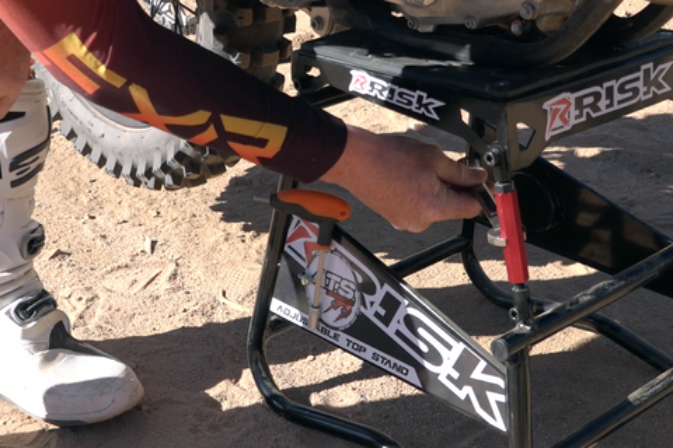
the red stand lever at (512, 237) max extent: 10 cm.
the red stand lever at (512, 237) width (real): 2 cm.
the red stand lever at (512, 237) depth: 145 cm.
